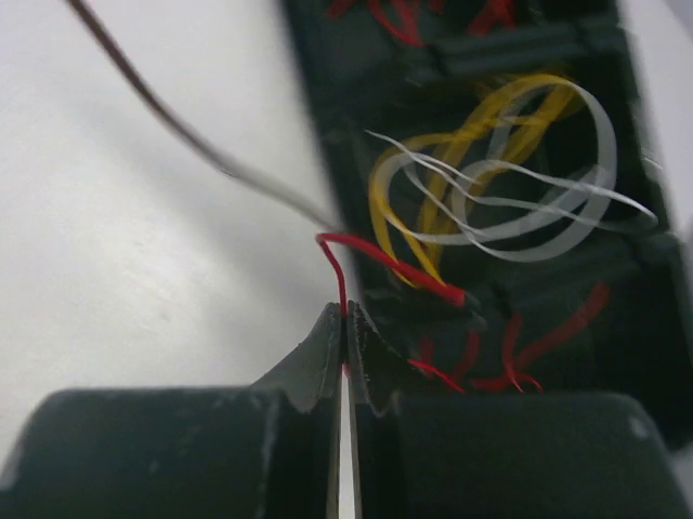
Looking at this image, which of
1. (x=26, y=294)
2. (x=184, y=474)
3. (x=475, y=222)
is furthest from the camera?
(x=475, y=222)

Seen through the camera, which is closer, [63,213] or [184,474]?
[184,474]

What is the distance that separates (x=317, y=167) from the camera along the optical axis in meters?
0.27

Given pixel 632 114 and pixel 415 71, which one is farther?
pixel 632 114

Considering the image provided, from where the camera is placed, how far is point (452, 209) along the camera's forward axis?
0.27 metres

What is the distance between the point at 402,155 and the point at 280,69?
0.315 ft

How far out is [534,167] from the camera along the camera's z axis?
27.0cm

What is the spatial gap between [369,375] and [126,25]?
257 mm

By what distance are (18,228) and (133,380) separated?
101 millimetres

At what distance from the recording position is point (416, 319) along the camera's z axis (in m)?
0.22

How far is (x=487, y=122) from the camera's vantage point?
257mm

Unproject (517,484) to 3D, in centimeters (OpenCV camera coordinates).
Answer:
(1.2, 1.5, 2.9)

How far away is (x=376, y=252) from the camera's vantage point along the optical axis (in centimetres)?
22.8

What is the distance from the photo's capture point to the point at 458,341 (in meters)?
0.27

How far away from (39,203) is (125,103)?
72 millimetres

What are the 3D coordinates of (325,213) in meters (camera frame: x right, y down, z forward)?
(-0.014, -0.032, 0.265)

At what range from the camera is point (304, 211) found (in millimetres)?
262

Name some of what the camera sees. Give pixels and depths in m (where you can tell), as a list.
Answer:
- red wire (390, 263)
- black compartment tray (330, 142): 0.233 m
